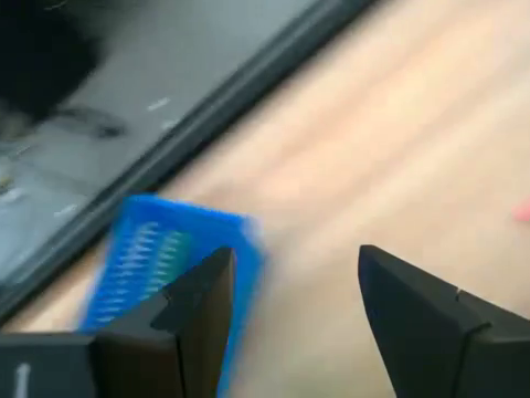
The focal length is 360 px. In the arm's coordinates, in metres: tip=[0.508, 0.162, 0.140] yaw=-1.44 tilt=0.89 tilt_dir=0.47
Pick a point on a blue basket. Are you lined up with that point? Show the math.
Blue basket: at (189, 230)
Spot straight below the gripper: (370, 326)
Error right in the picture ~ -0.136 m
Error up in the picture ~ 0.082 m
Picture right, in the arm's axes = (cos(yaw), sin(yaw)) = (cos(-1.44), sin(-1.44)) = (0.130, -0.991)
Picture up, in the arm's axes = (-sin(yaw), cos(yaw)) = (0.991, 0.130)
Move = error right * picture right + error up * picture up = -0.136 * (0.130, -0.991) + 0.082 * (0.991, 0.130) = (0.064, 0.145) m
New position = tip + move = (0.508, 0.162) + (0.064, 0.145) = (0.572, 0.307) m
Distance to move = sqrt(0.064**2 + 0.145**2) = 0.158 m
Lined up (within 0.02 m)? 0.158 >= 0.02, so no
